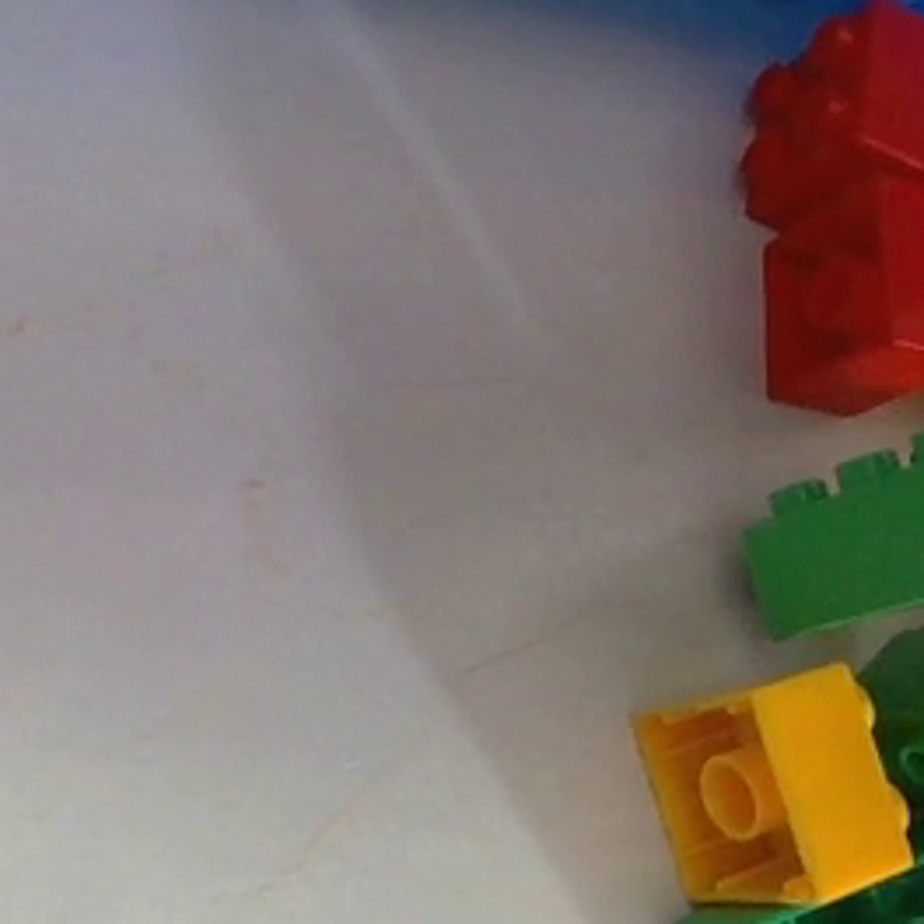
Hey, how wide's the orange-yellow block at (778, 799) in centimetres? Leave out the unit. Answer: 3.5
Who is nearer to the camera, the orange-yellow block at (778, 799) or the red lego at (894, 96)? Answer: orange-yellow block
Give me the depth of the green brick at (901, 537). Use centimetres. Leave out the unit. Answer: 20.7
